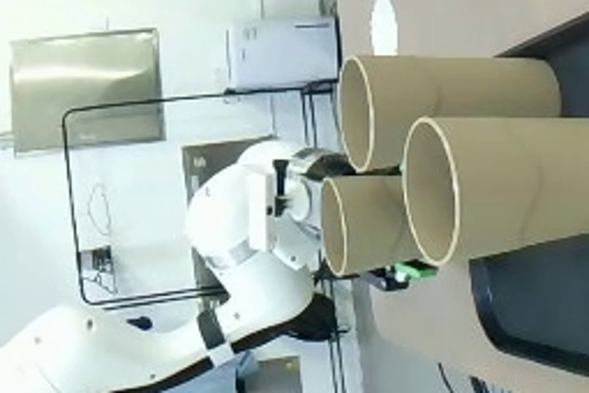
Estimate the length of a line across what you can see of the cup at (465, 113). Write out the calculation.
Physical span ≈ 16.6 cm
Edge pixels: (340, 113), (555, 113)
Span in pixels = 555 − 340 = 215 px
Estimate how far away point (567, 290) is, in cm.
66.4
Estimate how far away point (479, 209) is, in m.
0.450
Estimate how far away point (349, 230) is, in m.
0.678
